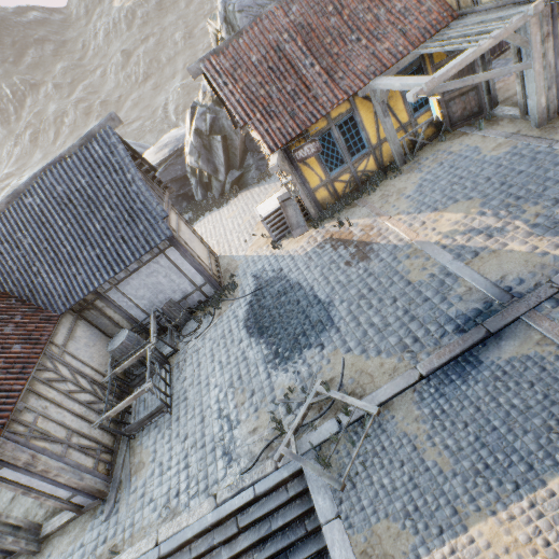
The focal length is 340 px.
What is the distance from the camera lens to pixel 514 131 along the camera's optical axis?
9816 millimetres

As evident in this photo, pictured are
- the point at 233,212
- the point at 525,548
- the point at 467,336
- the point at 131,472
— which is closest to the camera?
the point at 525,548

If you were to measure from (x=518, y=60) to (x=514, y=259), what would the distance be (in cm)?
592

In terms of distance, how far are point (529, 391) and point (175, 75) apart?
216 feet

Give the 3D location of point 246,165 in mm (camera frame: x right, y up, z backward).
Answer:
(-1810, 6271, -19421)

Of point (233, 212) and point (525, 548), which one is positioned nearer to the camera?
point (525, 548)

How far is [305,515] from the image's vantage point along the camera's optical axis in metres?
6.07

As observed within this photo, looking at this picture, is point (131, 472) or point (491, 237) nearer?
point (491, 237)

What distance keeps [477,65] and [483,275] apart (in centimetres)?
727

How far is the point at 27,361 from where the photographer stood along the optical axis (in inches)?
342

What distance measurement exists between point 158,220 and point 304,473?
25.4 feet

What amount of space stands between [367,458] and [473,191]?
724cm

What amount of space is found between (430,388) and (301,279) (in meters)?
5.26

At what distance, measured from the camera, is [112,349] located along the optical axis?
11.1 meters

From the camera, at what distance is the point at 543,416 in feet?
15.6

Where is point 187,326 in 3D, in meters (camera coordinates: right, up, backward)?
(-3.17, -1.67, -12.06)

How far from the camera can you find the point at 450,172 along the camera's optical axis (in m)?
10.1

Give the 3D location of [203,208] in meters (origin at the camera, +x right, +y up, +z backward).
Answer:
(-4.47, 4.15, -20.70)

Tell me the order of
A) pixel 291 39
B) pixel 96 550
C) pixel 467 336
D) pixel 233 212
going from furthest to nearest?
pixel 233 212
pixel 291 39
pixel 96 550
pixel 467 336

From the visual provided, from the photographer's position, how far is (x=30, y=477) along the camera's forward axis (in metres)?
7.49

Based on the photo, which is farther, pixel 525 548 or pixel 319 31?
pixel 319 31

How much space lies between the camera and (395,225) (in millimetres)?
9724

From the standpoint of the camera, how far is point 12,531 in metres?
8.07
